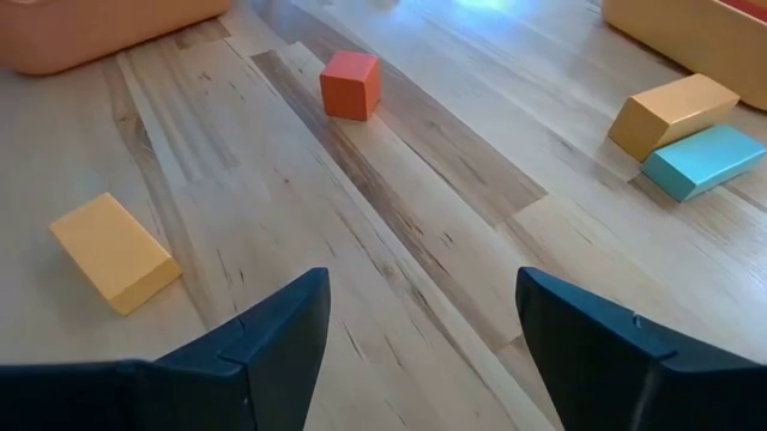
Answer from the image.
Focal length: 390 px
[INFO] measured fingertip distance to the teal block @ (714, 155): 21 cm
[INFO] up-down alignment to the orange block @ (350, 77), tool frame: 5 cm up
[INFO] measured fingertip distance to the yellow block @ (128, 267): 14 cm
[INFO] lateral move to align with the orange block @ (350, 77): 4 cm left
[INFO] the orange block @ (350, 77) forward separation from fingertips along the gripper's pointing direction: 15 cm
